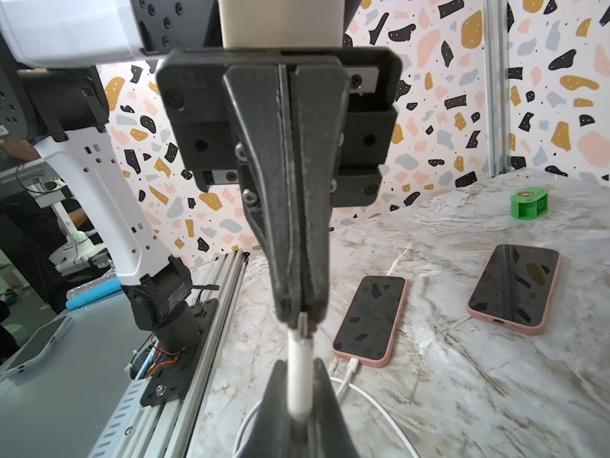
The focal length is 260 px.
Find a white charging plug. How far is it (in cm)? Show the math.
Location: (299, 389)
Edges: (299, 423), (301, 312)
Apparent span = √((301 - 299)² + (423 - 312)²) = 111 px
Actual span ≈ 2.7 cm
Distance = focal length · actual span / apparent span = 260 · 2.7 / 111 = 6.3 cm
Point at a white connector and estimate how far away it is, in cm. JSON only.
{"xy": [351, 361], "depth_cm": 31.7}
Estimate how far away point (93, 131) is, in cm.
32.6
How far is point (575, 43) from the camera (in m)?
0.45
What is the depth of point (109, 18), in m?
0.20
